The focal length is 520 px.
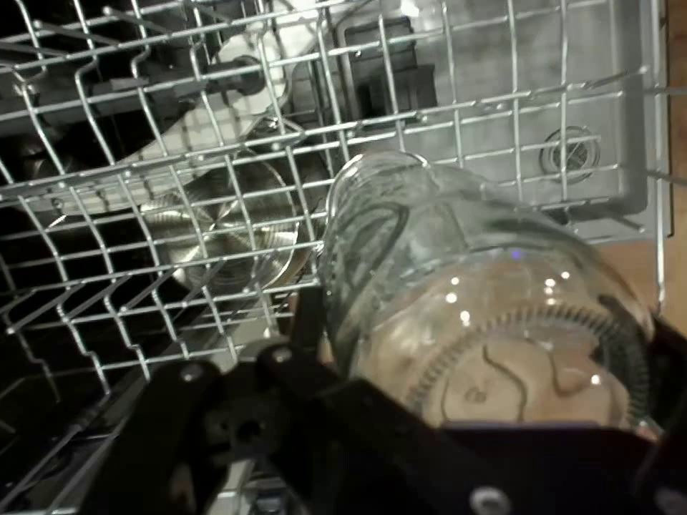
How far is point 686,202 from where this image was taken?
3.033 feet

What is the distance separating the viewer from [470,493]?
0.231ft

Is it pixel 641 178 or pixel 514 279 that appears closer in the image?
pixel 514 279

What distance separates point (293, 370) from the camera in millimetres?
114

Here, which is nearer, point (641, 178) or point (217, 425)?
point (217, 425)

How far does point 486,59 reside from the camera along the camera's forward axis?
0.73 metres

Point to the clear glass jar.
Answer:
(454, 236)

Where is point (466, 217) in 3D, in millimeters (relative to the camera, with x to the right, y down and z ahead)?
(34, -11, 142)

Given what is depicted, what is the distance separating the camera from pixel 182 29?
387mm

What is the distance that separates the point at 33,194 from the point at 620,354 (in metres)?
0.43

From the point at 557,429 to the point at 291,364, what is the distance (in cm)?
5.6

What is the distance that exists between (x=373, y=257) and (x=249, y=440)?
59mm

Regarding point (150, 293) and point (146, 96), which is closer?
point (146, 96)

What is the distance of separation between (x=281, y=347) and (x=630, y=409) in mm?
87

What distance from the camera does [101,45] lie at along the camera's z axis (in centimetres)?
40.5

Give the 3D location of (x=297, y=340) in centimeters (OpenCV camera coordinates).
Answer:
(-1.1, 2.0, 12.8)

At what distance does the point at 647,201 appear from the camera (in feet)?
2.36

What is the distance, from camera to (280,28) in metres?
0.39
